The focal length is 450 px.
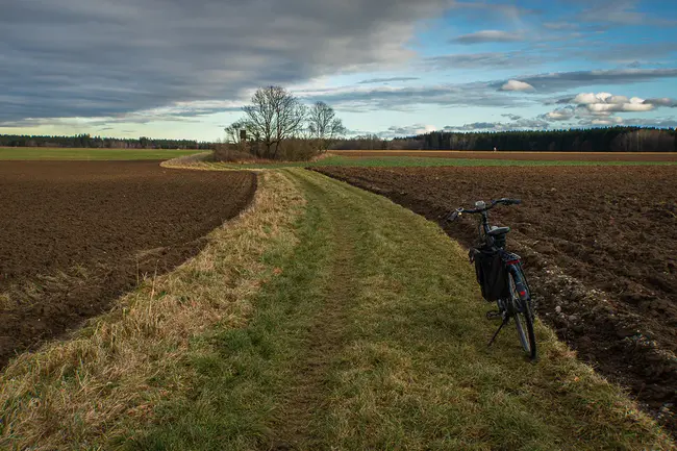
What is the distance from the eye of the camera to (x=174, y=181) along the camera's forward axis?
3447cm

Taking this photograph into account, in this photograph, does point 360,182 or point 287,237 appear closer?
point 287,237

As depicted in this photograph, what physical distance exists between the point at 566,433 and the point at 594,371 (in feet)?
5.35

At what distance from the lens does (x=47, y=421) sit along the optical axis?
429cm

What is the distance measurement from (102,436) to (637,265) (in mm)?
10462

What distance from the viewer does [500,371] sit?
5527 mm

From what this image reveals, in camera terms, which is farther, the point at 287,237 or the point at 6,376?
the point at 287,237

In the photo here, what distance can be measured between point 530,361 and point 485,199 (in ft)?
58.5

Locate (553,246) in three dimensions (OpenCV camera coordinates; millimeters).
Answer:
(5433, 526, 11430)

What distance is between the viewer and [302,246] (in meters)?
12.8

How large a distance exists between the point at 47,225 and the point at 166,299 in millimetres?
10626

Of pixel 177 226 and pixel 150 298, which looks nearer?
pixel 150 298

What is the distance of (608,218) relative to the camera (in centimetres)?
1583

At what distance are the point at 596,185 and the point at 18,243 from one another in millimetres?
30225

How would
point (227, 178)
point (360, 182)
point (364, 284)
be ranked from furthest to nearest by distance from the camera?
point (227, 178) → point (360, 182) → point (364, 284)

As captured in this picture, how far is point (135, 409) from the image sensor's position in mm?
4672

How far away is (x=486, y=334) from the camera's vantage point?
6.70 metres

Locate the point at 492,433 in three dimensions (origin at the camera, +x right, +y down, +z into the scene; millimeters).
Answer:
(1487, 2016, 4379)

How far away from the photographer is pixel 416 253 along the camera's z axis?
11.6 metres

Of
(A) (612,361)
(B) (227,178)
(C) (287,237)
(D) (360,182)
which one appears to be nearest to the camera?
(A) (612,361)

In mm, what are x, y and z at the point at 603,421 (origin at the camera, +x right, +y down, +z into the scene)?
(2632, 1944, 4492)

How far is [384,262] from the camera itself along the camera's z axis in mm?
10570

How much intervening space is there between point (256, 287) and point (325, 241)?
454 centimetres
